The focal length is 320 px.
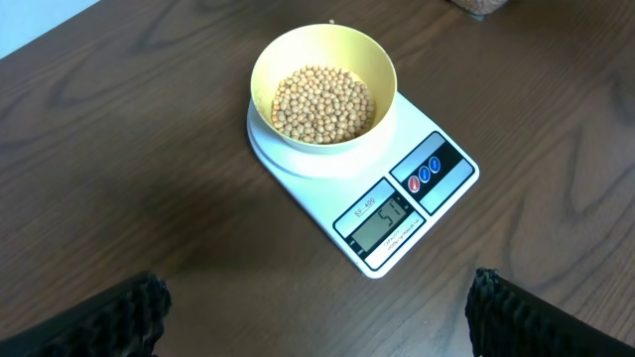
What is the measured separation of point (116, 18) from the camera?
40.1cm

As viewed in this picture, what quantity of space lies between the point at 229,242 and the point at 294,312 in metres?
0.086

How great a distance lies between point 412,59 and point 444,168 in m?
0.146

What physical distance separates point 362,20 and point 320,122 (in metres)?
0.192

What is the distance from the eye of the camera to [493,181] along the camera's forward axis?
1.041 ft

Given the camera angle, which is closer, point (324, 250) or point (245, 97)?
point (324, 250)

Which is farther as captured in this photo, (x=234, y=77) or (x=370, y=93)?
(x=234, y=77)

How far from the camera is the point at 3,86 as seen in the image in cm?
36.2

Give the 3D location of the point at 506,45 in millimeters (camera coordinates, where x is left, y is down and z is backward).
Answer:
(-223, -160, -382)

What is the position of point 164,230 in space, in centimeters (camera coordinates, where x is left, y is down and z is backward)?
(14.6, 4.8, -30.0)

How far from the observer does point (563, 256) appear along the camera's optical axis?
0.290 meters

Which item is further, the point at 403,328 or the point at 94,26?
the point at 94,26

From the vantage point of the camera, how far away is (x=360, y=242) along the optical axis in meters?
0.278

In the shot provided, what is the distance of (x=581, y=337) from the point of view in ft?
0.200

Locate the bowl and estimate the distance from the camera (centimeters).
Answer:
(327, 45), 29.6 centimeters

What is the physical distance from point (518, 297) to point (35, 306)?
36.5 centimetres

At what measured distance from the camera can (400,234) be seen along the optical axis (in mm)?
283

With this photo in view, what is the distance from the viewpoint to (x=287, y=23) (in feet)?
1.298
